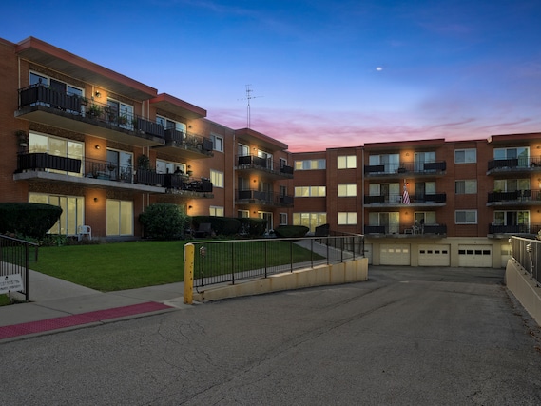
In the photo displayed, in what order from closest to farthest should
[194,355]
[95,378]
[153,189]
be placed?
[95,378], [194,355], [153,189]

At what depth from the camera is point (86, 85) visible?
2498cm

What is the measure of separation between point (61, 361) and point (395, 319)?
21.4ft

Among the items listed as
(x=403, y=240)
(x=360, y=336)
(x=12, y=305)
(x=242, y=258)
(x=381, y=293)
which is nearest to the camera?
(x=360, y=336)

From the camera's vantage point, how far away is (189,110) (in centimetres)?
3162

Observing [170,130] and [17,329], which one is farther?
[170,130]

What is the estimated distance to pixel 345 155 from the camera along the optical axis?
4996cm

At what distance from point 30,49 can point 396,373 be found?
854 inches

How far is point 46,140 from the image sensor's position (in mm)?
22873

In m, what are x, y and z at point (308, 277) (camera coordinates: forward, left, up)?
(16.18, -1.36, -2.65)

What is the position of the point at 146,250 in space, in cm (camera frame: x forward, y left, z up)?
(1959, 533, -205)

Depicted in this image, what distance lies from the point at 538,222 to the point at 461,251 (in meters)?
7.56

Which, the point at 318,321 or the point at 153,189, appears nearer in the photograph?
the point at 318,321

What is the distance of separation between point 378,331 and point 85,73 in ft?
70.8

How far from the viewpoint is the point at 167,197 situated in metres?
30.9

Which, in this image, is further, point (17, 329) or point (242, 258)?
point (242, 258)

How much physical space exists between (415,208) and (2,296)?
140 ft

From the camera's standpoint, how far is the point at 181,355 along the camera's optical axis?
630cm

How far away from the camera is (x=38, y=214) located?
19224 millimetres

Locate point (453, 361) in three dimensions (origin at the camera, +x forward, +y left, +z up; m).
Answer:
(6.19, -2.50, -2.17)

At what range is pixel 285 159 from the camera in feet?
168

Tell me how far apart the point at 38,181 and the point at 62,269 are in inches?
393

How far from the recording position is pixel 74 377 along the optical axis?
532 cm
